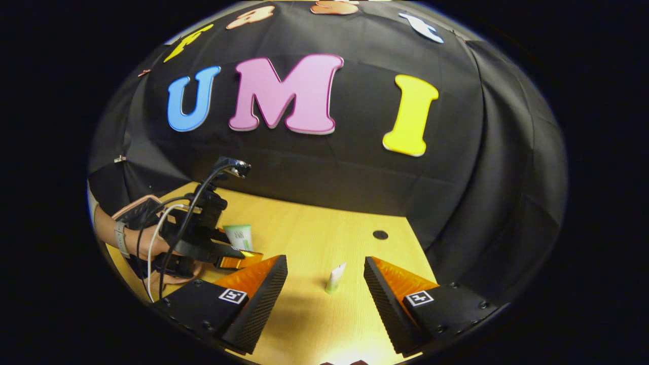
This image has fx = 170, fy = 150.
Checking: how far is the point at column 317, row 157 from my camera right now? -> It's 51.8 cm away.
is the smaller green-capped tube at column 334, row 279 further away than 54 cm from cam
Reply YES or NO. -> NO
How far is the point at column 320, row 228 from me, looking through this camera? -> Roughly 52.2 cm from the viewpoint.
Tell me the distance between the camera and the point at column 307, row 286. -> Roughly 30.1 cm from the viewpoint.
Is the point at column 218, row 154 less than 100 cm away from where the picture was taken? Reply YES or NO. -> YES
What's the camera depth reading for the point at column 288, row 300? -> It's about 25.6 cm away.
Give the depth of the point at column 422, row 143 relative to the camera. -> Depth: 45.4 cm.
